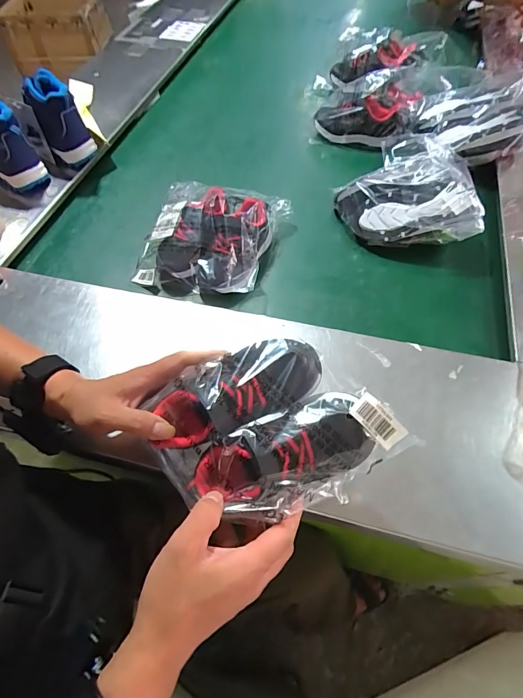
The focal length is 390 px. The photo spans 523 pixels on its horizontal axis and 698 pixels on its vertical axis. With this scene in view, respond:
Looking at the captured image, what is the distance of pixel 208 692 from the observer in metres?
0.487

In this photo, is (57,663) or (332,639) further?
(332,639)

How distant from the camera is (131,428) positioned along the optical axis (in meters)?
0.351

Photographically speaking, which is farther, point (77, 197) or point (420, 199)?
point (77, 197)

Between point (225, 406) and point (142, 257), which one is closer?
point (225, 406)

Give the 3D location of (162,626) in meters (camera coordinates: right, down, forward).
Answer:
(-0.069, 0.194, 0.269)

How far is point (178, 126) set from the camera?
876 millimetres

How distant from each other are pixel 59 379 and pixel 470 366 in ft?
1.607

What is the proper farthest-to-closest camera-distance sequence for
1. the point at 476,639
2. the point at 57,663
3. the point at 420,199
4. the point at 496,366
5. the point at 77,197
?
the point at 476,639 → the point at 77,197 → the point at 420,199 → the point at 496,366 → the point at 57,663

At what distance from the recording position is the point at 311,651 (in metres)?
0.915

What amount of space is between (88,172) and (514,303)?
0.826 m

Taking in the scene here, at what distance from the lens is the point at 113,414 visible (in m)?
0.355

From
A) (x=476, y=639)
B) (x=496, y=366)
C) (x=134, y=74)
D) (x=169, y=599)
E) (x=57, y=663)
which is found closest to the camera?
(x=169, y=599)

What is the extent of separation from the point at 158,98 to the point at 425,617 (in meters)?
1.414

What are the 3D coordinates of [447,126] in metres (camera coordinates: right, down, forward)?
(0.366, -0.438, 0.760)

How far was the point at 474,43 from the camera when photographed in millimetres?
1066

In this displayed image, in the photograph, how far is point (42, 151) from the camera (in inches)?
30.88

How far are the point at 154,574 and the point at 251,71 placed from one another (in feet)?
4.017

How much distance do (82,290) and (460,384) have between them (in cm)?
55.7

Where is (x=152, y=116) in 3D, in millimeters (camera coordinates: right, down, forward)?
(-257, -547, 907)

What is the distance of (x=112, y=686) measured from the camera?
0.257 meters

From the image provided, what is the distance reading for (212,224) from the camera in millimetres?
596

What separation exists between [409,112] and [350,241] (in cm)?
35.8
